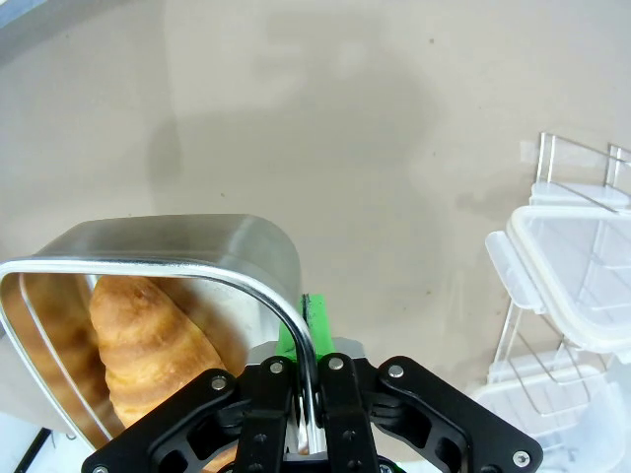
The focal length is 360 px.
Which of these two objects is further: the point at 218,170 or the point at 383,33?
the point at 218,170

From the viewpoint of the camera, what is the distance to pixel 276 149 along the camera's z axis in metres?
0.251

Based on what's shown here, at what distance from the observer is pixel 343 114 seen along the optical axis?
9.50 inches

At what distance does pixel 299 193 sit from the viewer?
26.4 centimetres

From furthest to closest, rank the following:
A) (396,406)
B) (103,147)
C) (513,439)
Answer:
(103,147) → (396,406) → (513,439)

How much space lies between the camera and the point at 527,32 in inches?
8.31

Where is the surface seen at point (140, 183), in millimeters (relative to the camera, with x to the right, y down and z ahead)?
(-145, -48, 263)

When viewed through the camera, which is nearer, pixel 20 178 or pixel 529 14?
pixel 529 14

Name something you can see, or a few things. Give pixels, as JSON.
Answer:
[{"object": "pan", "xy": [188, 241]}, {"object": "croissant", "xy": [149, 345]}]

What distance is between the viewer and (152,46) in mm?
221

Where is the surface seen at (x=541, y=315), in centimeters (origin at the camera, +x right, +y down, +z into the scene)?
(22.2, 7.3, 30.6)

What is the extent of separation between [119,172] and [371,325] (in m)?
0.251

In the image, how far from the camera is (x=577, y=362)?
33.2 cm

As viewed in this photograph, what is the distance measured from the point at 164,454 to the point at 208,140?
220 millimetres

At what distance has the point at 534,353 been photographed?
1.058 ft

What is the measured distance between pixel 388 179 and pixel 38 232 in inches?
13.31

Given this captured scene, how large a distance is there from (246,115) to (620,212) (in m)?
0.349

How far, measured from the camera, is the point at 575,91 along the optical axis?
0.226m
